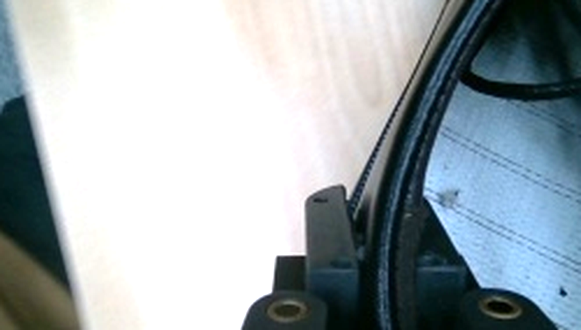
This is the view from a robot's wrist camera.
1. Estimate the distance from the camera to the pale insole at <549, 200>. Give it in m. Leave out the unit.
0.169
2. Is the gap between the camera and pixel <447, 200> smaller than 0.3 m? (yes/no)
Yes.
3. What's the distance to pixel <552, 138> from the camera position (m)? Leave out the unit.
0.170
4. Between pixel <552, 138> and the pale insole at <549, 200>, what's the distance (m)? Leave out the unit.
0.022
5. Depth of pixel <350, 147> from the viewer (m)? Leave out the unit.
0.183
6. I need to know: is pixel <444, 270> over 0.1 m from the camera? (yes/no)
No.
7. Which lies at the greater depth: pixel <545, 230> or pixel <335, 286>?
pixel <545, 230>
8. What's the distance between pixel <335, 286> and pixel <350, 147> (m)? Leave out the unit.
0.111
